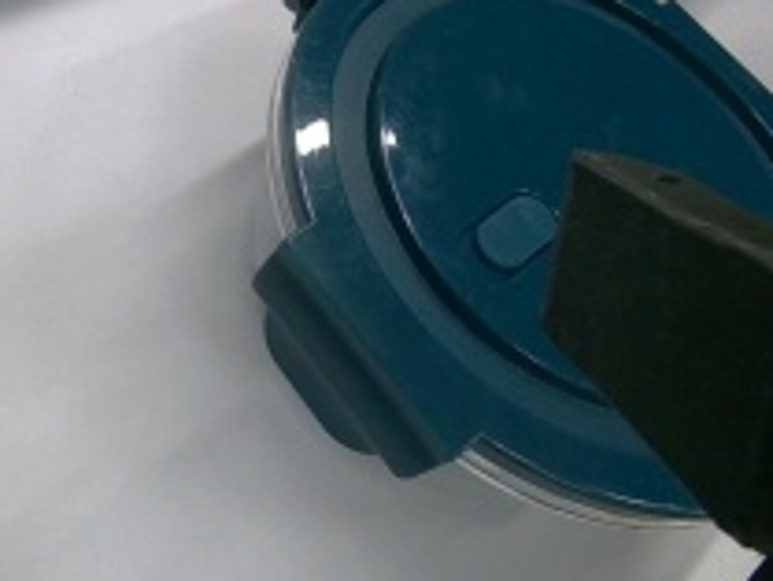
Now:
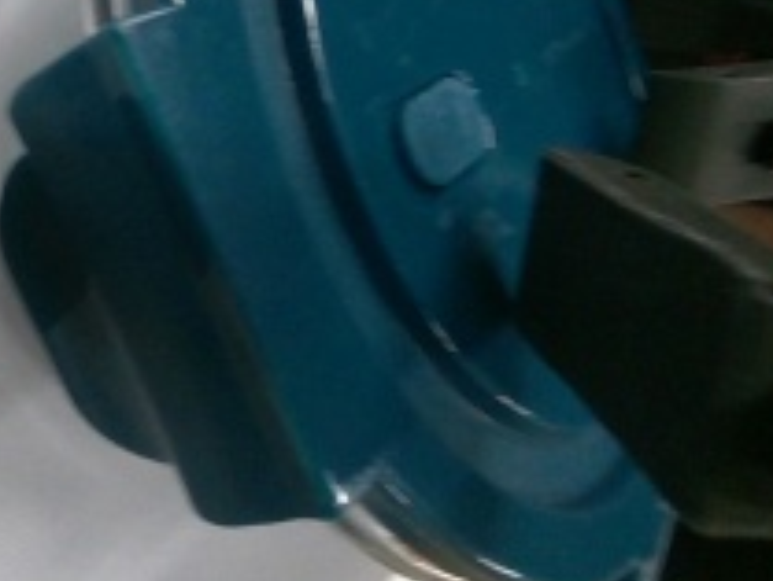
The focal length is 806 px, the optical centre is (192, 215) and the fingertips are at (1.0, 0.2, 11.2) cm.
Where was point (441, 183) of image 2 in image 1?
[515, 266]
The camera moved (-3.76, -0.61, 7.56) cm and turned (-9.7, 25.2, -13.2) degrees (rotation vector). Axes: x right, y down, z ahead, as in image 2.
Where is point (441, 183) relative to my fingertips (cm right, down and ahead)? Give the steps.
Match in image 1: (515, 266)
Lens distortion: small
Corrected for the turn = (515, 266) rotated by (9.7, -25.2, 13.2) degrees = (144, 157)
Shift in x = 144 - 441 = -297 px
Pixels from centre = 144 - 192 = -48 px
Depth = (focal length · move right - pixels from centre · move ahead) / shift = (806 · (-3.76) - (-48) · 7.56) / (-297) = (-3030.56 - (-362.88)) / (-297) = -2667.68 / (-297) = 9.0 cm
Right of the camera = (x - centre x) · depth / focal length = (441 - 192) · 9.0 / 806 = 2.8 cm
Down from the camera = (y - centre y) · depth / focal length = (183 - 215) · 9.0 / 806 = -0.4 cm
Offset = (right, down, depth) - fingertips = (2.8, -0.4, 9.0) - (1.0, 0.2, 11.2) = (1.8, -0.6, -2.2) cm
Between the fingers? maybe
